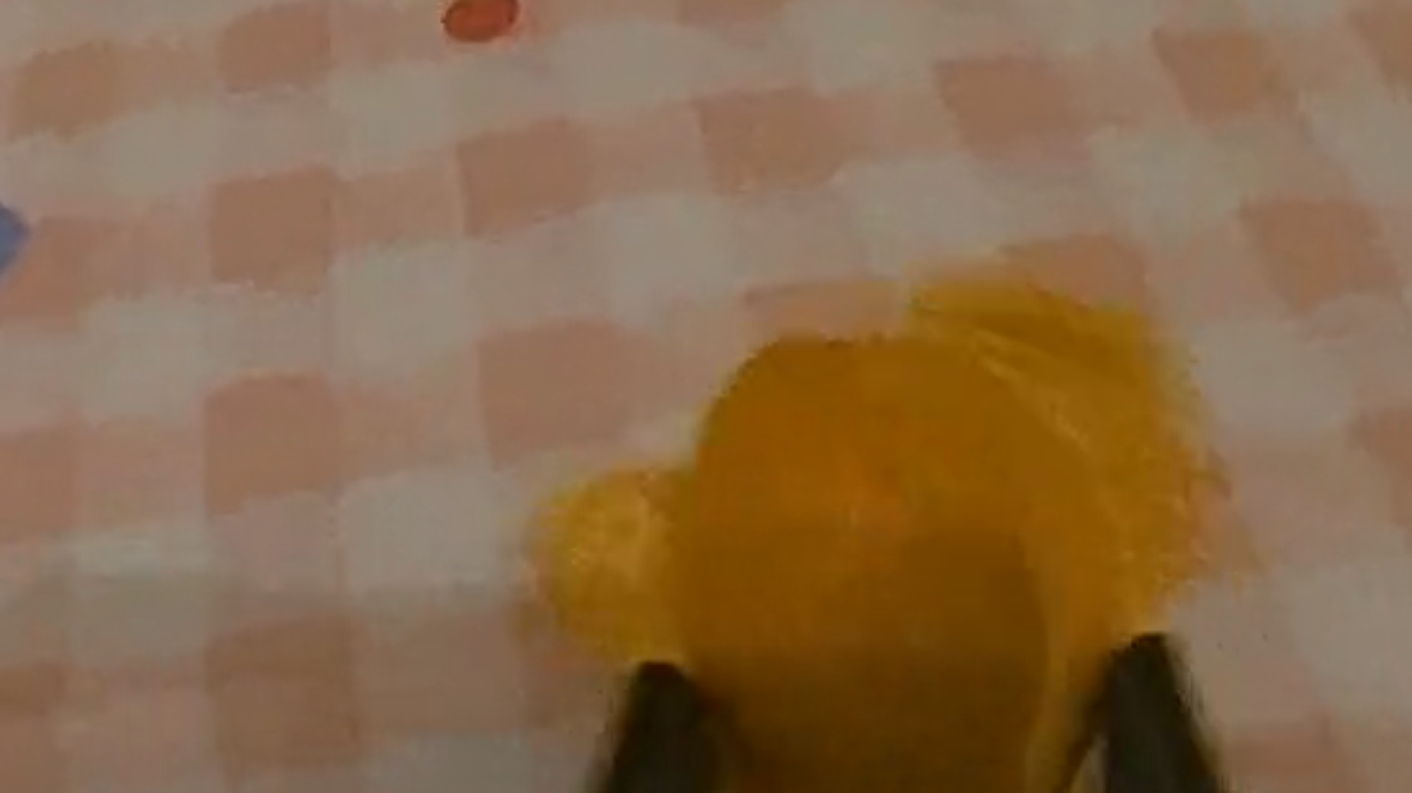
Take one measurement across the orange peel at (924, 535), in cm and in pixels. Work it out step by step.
Physical span ≈ 3.7 cm
Edge pixels: (733, 374), (1096, 679)
Span in the image = √((1096 - 733)² + (679 - 374)²) = 474 px
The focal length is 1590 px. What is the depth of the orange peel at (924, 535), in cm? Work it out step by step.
Depth = focal length · physical span / span in the image = 1590 · 3.7 / 474 = 12.4 cm
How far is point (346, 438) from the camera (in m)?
0.155
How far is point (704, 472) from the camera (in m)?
0.124
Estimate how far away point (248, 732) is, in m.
0.134
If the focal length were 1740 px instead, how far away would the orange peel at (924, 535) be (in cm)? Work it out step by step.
Depth = focal length · physical span / span in the image = 1740 · 3.7 / 474 = 13.6 cm
